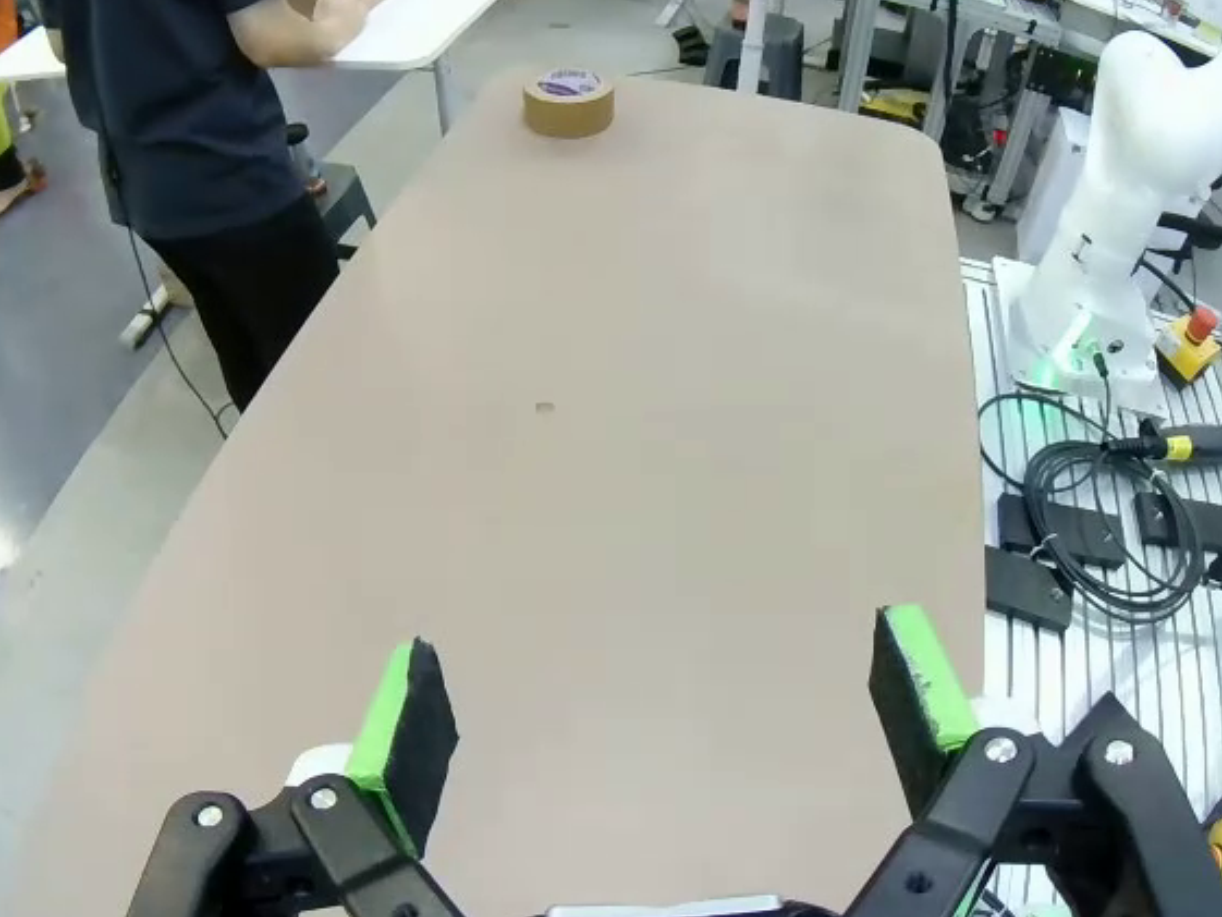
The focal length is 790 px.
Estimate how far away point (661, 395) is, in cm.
63.1
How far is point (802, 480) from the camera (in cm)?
57.9
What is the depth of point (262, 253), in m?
1.03
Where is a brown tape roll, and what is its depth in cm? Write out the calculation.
Position in the image: (565, 103)
Edge pixels: (523, 103), (613, 103)
Size in pixels = 613 − 523 = 90 px
Real size ≈ 10.5 cm
Distance = focal length × real size / size in pixels = 790 × 10.5 / 90 = 92.2 cm
